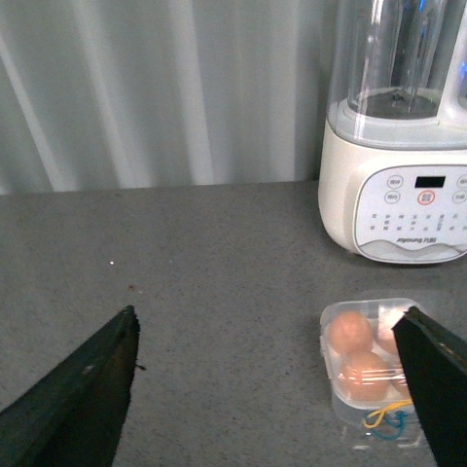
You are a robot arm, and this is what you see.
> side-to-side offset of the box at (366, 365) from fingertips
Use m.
0.104 meters right
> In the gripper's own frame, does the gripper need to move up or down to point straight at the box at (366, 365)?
down
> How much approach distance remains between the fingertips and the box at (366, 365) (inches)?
~5.9 inches
